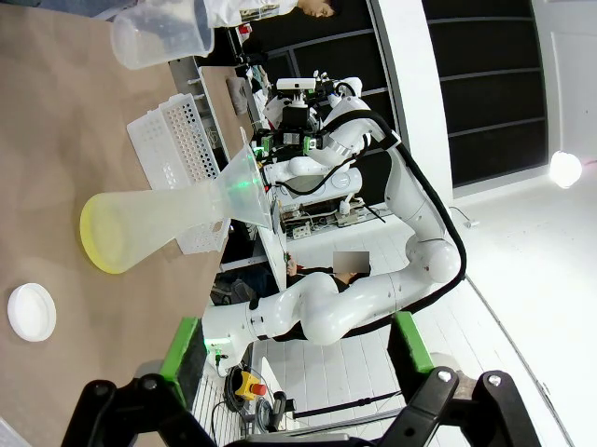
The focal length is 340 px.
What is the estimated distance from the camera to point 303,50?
3854 mm

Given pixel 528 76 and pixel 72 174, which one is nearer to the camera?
pixel 72 174

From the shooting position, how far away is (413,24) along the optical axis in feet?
11.352

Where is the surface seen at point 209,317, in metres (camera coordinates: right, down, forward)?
(-0.234, 0.235, 0.870)

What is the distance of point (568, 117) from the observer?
3.807 m

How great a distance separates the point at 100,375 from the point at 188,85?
12.649 ft

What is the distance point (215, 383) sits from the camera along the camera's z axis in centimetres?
86.7

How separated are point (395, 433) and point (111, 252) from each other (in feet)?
1.253

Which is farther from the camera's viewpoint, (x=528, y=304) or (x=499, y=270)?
(x=499, y=270)

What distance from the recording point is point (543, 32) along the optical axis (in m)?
3.510

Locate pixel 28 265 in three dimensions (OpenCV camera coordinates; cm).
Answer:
(-25.5, 3.4, 24.8)

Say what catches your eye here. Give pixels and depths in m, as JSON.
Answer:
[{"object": "solutions", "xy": [97, 247], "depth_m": 0.356}]

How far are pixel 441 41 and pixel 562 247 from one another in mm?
3058

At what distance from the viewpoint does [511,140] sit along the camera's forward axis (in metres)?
4.493

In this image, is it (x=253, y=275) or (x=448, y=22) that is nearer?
(x=253, y=275)

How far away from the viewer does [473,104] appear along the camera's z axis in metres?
4.196

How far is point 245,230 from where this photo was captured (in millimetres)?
2879

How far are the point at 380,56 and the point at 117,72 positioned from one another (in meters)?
4.199
